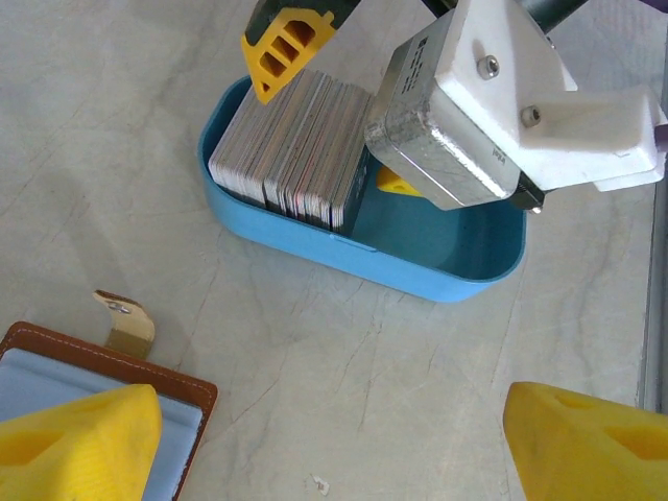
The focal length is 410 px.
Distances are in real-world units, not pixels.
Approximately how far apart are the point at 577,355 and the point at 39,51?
406mm

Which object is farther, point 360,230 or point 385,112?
point 360,230

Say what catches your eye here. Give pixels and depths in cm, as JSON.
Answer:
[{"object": "credit cards", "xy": [293, 146], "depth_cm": 20.9}, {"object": "blue tray", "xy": [314, 245], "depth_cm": 22.2}, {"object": "card holder", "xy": [95, 365], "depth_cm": 19.5}]

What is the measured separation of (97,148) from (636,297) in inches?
14.75

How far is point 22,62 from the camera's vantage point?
0.267 meters

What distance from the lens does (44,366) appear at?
189 millimetres

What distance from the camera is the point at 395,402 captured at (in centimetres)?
22.3

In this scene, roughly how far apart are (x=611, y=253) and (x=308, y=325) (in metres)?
0.234

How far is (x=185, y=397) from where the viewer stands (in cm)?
19.8

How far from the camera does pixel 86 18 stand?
293mm

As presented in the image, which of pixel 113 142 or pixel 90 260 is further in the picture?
pixel 113 142

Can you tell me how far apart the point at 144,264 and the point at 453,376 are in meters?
0.187

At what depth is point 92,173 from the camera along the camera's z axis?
24.4 cm

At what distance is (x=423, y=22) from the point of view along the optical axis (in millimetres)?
370

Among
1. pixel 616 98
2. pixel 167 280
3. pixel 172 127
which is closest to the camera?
pixel 616 98

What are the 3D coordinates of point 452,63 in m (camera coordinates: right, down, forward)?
(0.030, -0.046, 0.098)

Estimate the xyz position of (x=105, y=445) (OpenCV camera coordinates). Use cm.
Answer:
(-4.0, 3.5, 7.3)

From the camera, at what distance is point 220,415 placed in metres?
0.203
